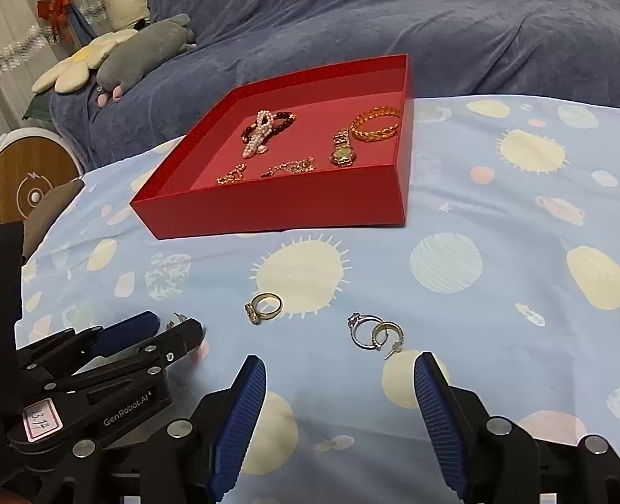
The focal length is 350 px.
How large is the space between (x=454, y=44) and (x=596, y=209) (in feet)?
2.007

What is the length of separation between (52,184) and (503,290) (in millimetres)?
1366

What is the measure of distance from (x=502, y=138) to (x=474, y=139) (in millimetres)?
28

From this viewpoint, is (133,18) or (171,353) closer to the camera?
(171,353)

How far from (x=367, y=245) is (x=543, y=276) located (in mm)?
117

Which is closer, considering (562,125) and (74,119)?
(562,125)

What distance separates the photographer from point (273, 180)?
228mm

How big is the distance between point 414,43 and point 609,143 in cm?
55.4

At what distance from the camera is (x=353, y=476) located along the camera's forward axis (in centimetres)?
13.6

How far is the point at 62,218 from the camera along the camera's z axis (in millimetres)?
471

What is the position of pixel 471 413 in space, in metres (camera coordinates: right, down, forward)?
(0.042, 0.042, 0.077)

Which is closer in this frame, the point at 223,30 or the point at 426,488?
the point at 426,488

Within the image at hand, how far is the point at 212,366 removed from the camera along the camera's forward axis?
203mm

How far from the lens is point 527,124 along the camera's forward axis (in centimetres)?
27.8

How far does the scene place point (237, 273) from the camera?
0.817 ft

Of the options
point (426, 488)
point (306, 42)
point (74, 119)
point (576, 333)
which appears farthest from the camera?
point (74, 119)

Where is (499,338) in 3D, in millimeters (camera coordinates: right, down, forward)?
(100, 45, 159)

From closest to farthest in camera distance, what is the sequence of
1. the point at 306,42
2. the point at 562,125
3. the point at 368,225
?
1. the point at 368,225
2. the point at 562,125
3. the point at 306,42

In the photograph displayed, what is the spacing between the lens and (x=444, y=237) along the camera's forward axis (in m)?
0.216

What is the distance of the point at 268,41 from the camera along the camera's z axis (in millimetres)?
843

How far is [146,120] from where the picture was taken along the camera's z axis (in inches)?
37.58

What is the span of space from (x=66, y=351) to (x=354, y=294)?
7.38 inches

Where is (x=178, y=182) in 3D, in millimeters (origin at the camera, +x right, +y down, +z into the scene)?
(-142, -75, 348)
